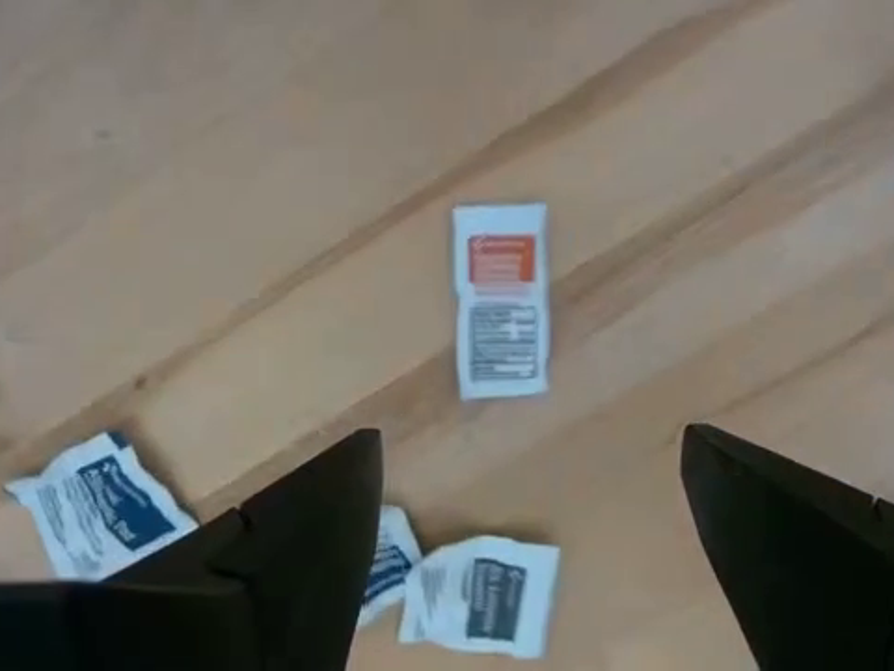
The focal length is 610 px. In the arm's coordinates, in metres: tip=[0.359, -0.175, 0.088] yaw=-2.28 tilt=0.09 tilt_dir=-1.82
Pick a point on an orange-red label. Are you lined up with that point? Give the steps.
Orange-red label: at (501, 252)
Where the gripper would land: (483, 315)
Gap right in the image ~ 0.005 m
Gap up in the image ~ 0.020 m
Image right, in the arm's axes = (cos(yaw), sin(yaw)) = (cos(-2.28), sin(-2.28)) = (-0.651, -0.759)
Image up, in the arm's axes = (-sin(yaw), cos(yaw)) = (0.759, -0.651)
Move = gap right * image right + gap up * image up = 0.005 * (-0.651, -0.759) + 0.020 * (0.759, -0.651) = (0.012, -0.017) m
New position = tip + move = (0.359, -0.175) + (0.012, -0.017) = (0.371, -0.192) m
Length of the move = sqrt(0.012**2 + (-0.017)**2) = 0.021 m
Lined up (within 0.02 m)? 0.021 >= 0.02, so no
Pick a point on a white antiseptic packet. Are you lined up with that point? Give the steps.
White antiseptic packet: at (105, 511)
Where the gripper would land: (483, 315)
Gap right in the image ~ -0.130 m
Gap up in the image ~ -0.065 m
Image right, in the arm's axes = (cos(yaw), sin(yaw)) = (cos(-2.28), sin(-2.28)) = (-0.651, -0.759)
Image up, in the arm's axes = (-sin(yaw), cos(yaw)) = (0.759, -0.651)
Move = gap right * image right + gap up * image up = -0.130 * (-0.651, -0.759) + (-0.065) * (0.759, -0.651) = (0.035, 0.141) m
New position = tip + move = (0.359, -0.175) + (0.035, 0.141) = (0.394, -0.034) m
Length of the move = sqrt(0.035**2 + 0.141**2) = 0.145 m
Lined up (within 0.02 m)? 0.145 >= 0.02, so no
